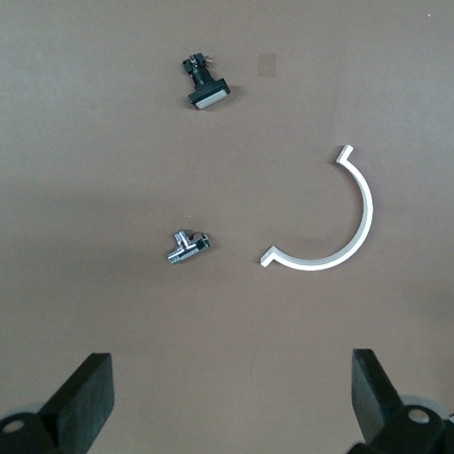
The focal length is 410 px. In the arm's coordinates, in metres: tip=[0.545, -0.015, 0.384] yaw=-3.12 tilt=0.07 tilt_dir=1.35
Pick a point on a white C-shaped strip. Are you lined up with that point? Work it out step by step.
White C-shaped strip: at (274, 254)
Where the gripper would land: (257, 206)
Offset right in the image ≈ 0.022 m
Offset up in the image ≈ -0.063 m
Image right, in the arm's axes = (cos(yaw), sin(yaw)) = (cos(-3.12), sin(-3.12)) = (-1.000, -0.022)
Image up, in the arm's axes = (-sin(yaw), cos(yaw)) = (0.022, -1.000)
Move = offset right * image right + offset up * image up = 0.022 * (-1.000, -0.022) + (-0.063) * (0.022, -1.000) = (-0.023, 0.063) m
New position = tip + move = (0.545, -0.015) + (-0.023, 0.063) = (0.522, 0.048) m
Length of the move = sqrt((-0.023)^2 + 0.063^2) = 0.067 m
Lined up (within 0.02 m)? 0.067 >= 0.02, so no
